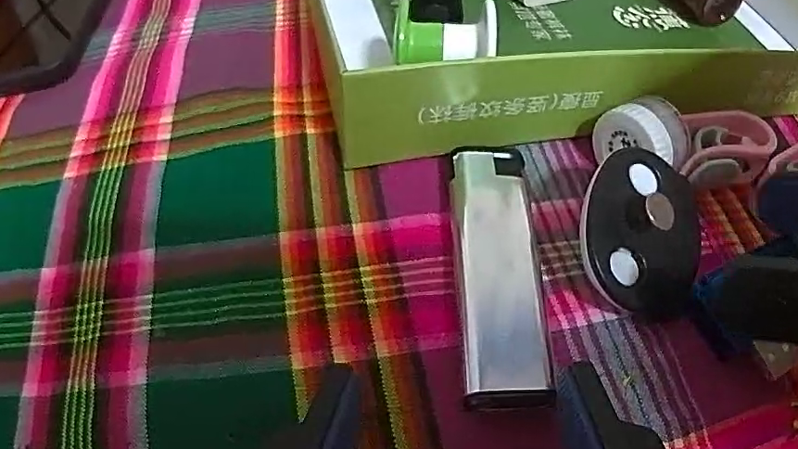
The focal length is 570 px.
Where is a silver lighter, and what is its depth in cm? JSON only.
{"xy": [504, 330], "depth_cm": 13.1}
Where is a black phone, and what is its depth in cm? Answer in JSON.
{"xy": [31, 37], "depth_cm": 19.2}
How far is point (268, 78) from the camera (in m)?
0.191
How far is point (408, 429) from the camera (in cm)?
12.2
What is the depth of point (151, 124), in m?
0.173
